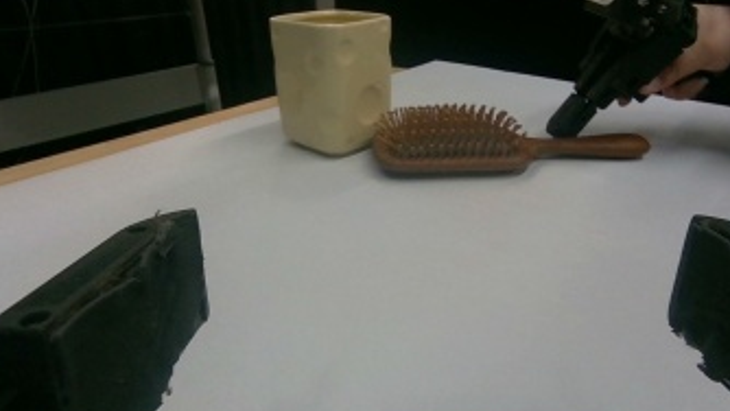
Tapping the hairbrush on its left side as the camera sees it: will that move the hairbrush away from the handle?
No.
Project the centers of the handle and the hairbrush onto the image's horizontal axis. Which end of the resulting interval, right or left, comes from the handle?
Right.
